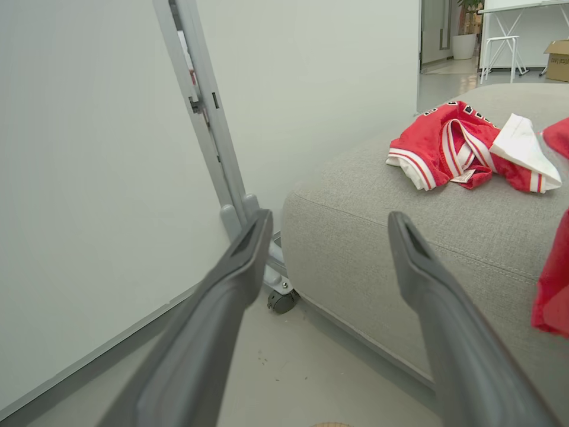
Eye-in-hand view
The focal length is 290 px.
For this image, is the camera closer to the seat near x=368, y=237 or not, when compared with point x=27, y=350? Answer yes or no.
Yes.

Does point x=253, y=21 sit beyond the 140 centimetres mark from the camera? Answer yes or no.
No.

